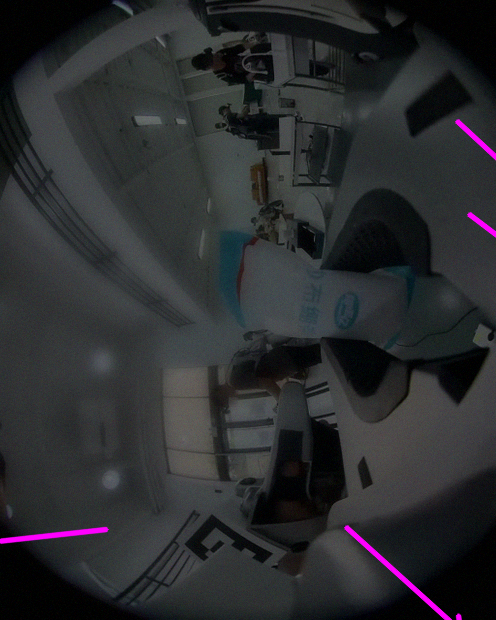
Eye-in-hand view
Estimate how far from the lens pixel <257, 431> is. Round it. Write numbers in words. three hundred forty-eight centimetres
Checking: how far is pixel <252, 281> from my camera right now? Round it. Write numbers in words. ten centimetres
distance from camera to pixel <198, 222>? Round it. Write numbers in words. four hundred fifty-two centimetres
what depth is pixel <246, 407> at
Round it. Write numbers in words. three hundred seventy-eight centimetres
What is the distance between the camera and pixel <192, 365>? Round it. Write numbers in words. four hundred two centimetres
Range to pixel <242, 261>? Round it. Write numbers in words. eleven centimetres
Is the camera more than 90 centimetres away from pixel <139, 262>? yes
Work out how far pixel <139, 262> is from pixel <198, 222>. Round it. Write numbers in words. three hundred forty-two centimetres
